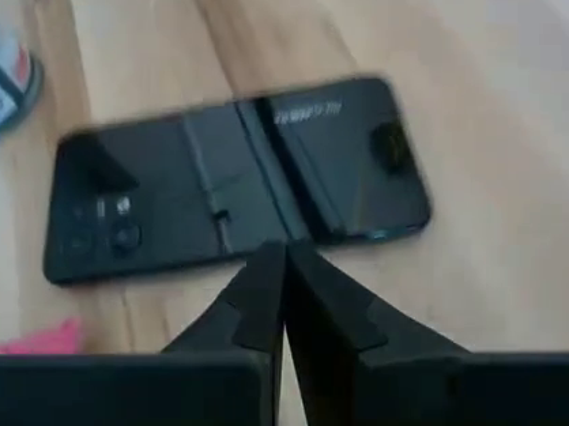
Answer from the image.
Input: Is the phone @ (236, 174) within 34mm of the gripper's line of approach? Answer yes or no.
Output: yes
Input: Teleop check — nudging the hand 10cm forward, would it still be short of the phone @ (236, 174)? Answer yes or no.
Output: no
